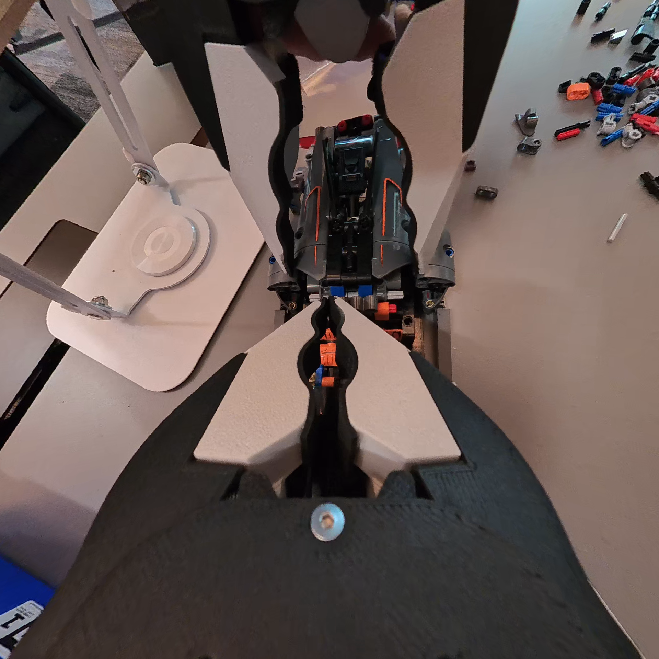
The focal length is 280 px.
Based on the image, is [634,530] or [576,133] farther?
[576,133]

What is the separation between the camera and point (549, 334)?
18.5 centimetres

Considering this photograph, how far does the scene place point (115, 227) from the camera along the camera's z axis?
0.896ft

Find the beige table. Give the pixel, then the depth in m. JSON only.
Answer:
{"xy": [534, 392], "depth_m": 0.176}

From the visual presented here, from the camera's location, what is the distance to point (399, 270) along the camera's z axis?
0.526 feet

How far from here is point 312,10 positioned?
0.10 meters

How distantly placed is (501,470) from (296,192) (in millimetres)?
193

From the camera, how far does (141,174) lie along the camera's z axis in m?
0.25

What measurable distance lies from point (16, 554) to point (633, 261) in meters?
0.48

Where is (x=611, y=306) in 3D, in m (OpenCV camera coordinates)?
(0.187, -0.015, 0.183)

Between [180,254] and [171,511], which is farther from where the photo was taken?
[180,254]

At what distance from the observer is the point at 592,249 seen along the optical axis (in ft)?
0.64

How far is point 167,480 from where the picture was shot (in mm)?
59

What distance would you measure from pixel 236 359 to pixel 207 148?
297mm

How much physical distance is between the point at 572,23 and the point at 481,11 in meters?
0.32

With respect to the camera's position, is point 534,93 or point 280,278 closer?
point 280,278

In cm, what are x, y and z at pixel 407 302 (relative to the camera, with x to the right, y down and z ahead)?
(4.8, -1.7, 17.2)

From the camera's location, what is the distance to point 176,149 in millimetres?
291
